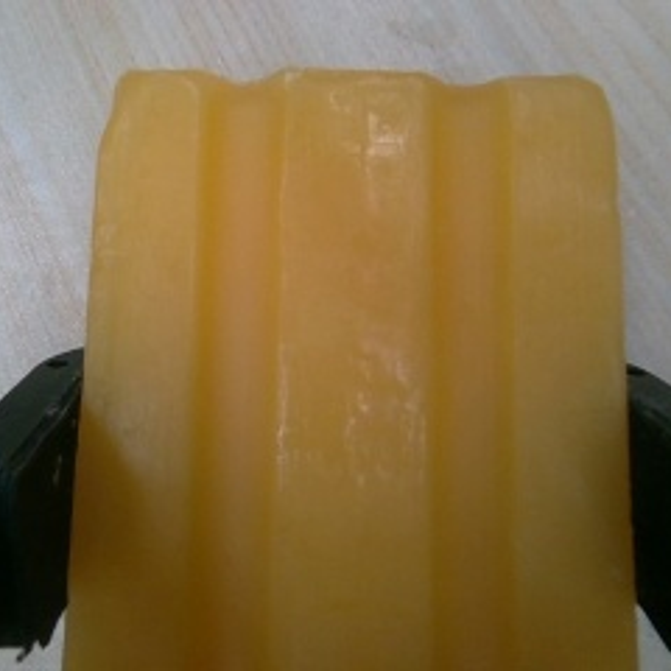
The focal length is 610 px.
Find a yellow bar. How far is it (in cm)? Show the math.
Position in the image: (353, 465)
Endpoints: (88, 370), (622, 370)
Apparent size = 622 - 88 = 534 px
Actual size ~ 6.9 cm
Depth = focal length * actual size / apparent size = 610 * 6.9 / 534 = 7.9 cm
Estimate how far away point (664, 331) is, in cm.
10.7
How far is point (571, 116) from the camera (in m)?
0.08
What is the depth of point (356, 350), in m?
0.08
